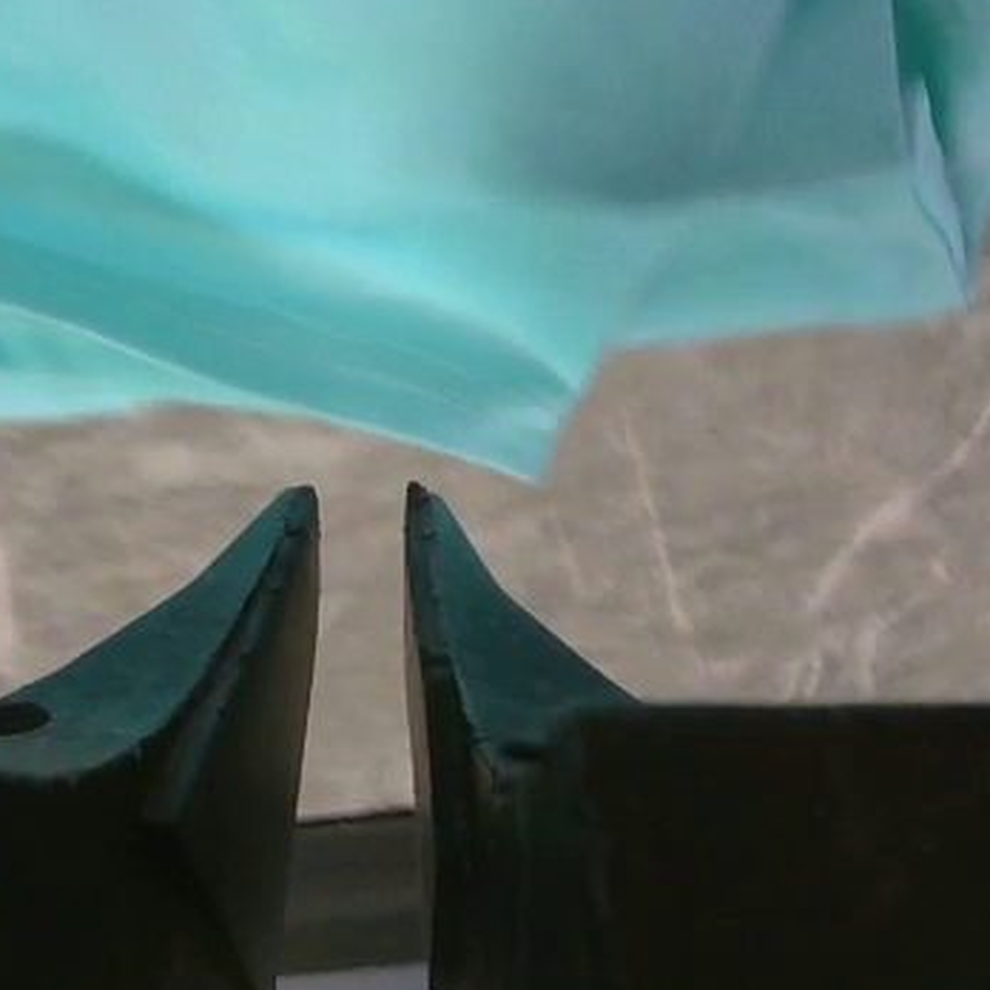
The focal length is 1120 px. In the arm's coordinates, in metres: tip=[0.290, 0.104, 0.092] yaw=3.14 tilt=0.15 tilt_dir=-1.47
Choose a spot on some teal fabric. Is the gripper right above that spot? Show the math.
Teal fabric: pixel (365, 64)
Spot straight below the gripper: (377, 244)
Error right in the picture: about -0.001 m
Error up in the picture: about 0.034 m
Picture right, in the arm's axes = (cos(yaw), sin(yaw)) = (cos(3.14), sin(3.14)) = (-1.000, 0.002)
Picture up, in the arm's axes = (-sin(yaw), cos(yaw)) = (-0.002, -1.000)
Move = error right * picture right + error up * picture up = -0.001 * (-1.000, 0.002) + 0.034 * (-0.002, -1.000) = (0.001, -0.034) m
Goal = tip + move = (0.290, 0.104) + (0.001, -0.034) = (0.291, 0.070) m
Distance to move = sqrt(0.001^2 + (-0.034)^2) = 0.034 m
Lined up (within 0.02 m)? 0.034 >= 0.02, so no
